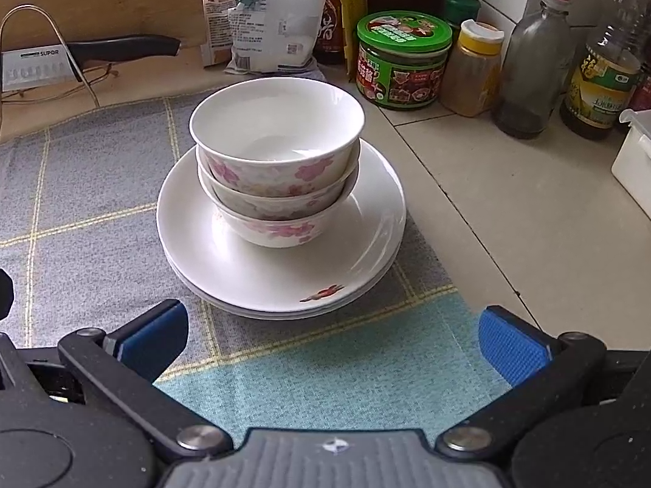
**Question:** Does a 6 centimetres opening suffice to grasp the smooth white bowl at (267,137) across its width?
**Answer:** no

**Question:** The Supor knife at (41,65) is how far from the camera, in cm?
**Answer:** 39.9 centimetres

